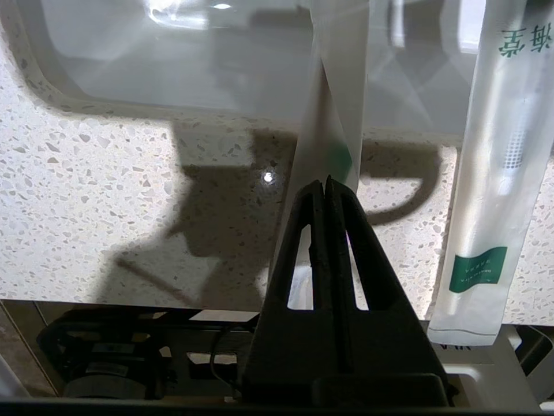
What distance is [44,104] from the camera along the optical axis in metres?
0.153

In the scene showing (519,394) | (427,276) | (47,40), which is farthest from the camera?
(519,394)

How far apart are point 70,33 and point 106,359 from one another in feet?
0.990

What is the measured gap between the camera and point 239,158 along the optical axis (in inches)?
6.42

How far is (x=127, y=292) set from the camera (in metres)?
0.223

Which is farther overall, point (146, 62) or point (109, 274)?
point (109, 274)

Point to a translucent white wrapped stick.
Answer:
(327,116)

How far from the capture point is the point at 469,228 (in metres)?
0.172

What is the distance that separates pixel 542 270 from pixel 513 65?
0.442ft

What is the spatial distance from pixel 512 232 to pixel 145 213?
0.579 ft

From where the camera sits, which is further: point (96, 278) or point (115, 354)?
point (115, 354)

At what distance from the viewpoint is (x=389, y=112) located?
176mm

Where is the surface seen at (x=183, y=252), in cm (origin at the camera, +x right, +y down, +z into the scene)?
(-5.0, 2.4, 20.1)

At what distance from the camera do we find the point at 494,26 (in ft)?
0.398

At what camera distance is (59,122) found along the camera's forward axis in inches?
6.11

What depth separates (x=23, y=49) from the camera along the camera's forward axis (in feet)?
0.480

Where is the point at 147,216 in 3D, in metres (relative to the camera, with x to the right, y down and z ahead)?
(-0.063, 0.004, 0.186)

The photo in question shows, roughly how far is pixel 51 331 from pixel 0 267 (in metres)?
0.183
